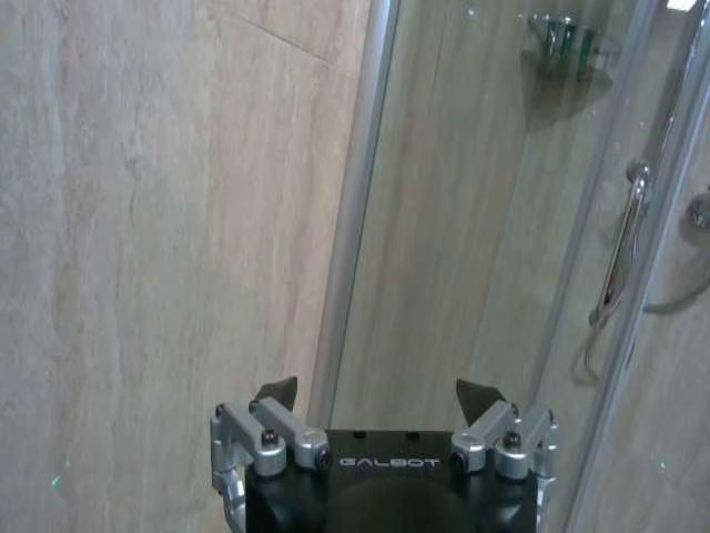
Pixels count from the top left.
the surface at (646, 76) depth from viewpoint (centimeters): 40
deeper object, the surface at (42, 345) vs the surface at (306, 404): surface at (306, 404)
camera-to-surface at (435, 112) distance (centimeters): 53
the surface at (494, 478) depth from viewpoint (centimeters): 12
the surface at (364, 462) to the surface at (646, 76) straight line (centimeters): 47
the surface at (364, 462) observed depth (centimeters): 13
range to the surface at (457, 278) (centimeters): 57
